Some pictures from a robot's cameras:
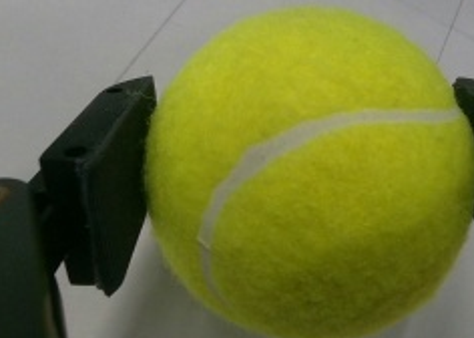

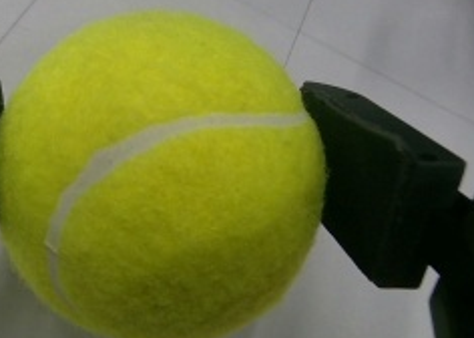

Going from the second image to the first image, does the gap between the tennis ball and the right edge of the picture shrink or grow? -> shrink
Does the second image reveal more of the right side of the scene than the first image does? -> yes
